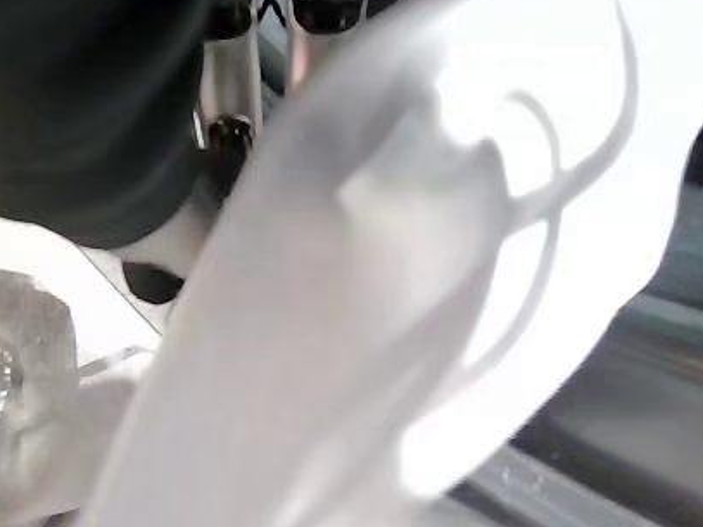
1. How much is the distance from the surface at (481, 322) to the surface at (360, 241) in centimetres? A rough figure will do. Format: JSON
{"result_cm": 3}
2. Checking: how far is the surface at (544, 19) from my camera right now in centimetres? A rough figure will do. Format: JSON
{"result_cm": 10}
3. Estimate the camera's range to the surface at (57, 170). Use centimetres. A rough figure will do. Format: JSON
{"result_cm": 7}
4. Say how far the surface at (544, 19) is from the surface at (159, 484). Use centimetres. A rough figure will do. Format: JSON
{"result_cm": 11}
